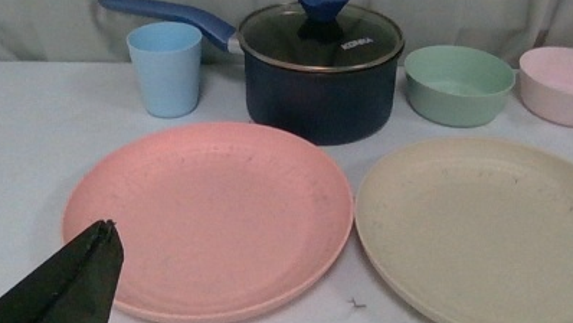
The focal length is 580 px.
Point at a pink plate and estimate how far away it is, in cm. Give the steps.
Position in the image: (231, 215)
Opposite edges: (64, 224), (352, 224)
Size in pixels = 352 − 64 = 288 px
Real size ≈ 22.1 cm
Depth = focal length × real size ÷ size in pixels = 580 × 22.1 ÷ 288 = 44.5 cm
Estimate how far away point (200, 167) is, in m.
0.541
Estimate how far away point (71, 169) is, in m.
0.541
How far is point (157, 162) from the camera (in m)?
0.526
